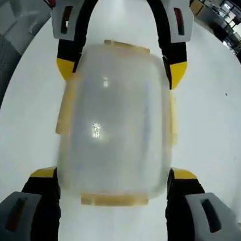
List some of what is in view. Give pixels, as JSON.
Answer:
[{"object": "yellow latches", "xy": [170, 120]}]

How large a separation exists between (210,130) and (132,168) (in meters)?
0.213

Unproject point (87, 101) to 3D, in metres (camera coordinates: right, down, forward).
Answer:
(-0.045, -0.026, 0.156)

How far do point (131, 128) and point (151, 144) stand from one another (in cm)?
3.7

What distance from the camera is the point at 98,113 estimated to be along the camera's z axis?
15.6cm

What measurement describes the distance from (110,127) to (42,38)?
0.894 ft

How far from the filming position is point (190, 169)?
0.190m

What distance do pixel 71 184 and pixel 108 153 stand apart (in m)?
0.065

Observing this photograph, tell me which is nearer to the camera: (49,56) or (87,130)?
(87,130)

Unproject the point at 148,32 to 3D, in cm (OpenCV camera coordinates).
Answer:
(8.2, -23.8, 25.8)

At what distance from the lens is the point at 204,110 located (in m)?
0.232

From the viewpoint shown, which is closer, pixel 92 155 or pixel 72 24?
pixel 72 24

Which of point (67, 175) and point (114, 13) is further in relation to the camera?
point (114, 13)

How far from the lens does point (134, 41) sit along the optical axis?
0.770 feet

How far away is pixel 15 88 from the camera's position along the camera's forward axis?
0.157 metres

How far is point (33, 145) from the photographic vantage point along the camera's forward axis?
0.480ft

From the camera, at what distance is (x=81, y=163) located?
138 mm

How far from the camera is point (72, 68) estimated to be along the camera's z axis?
0.358 ft
